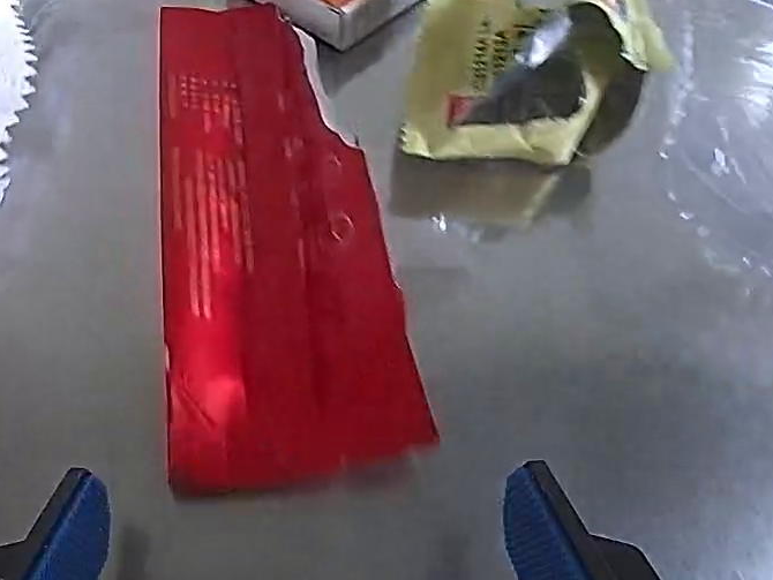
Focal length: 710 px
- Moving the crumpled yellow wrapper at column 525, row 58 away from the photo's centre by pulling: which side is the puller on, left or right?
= right
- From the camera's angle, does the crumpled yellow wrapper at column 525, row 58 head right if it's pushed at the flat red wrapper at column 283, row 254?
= no
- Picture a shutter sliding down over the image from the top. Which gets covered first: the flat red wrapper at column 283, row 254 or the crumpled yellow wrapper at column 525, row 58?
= the crumpled yellow wrapper
